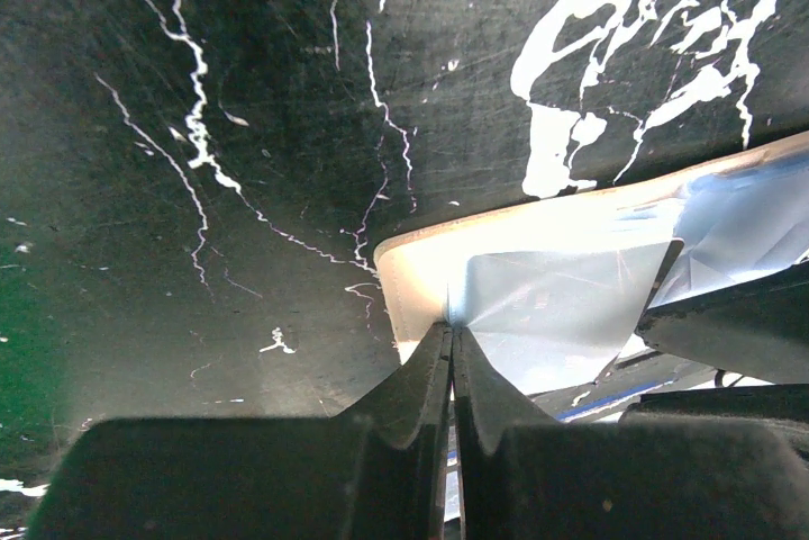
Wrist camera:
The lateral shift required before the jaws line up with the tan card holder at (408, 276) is 1 centimetre left.
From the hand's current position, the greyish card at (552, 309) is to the right.
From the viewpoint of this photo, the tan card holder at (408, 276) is 12 centimetres away.
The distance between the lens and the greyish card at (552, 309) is 15 centimetres.
